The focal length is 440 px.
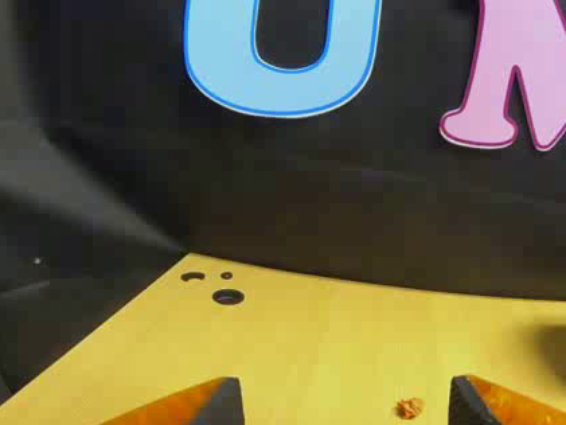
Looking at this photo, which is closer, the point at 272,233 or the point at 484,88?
the point at 484,88

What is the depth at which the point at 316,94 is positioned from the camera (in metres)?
0.582

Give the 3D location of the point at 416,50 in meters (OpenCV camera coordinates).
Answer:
(0.178, -0.252, 0.530)

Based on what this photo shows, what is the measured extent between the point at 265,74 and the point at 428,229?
0.376 metres

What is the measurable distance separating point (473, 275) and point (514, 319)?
4.64 inches

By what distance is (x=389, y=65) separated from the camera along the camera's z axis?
1.807ft

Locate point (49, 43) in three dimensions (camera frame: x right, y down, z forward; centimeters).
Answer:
(-43.6, -33.4, 64.3)

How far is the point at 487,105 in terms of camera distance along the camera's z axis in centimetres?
53.6

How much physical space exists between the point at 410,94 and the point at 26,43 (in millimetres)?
696

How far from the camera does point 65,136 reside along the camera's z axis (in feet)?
2.399

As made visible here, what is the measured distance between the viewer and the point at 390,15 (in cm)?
51.4

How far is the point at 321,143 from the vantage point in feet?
2.098

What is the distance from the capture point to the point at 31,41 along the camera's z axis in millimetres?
644

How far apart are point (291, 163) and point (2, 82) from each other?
56.5 centimetres

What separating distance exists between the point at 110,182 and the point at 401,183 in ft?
1.716

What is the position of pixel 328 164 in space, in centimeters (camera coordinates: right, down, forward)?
(7.0, -8.3, 65.3)

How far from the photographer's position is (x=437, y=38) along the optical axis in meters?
0.512

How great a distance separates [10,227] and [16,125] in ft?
0.708

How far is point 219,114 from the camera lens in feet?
2.137
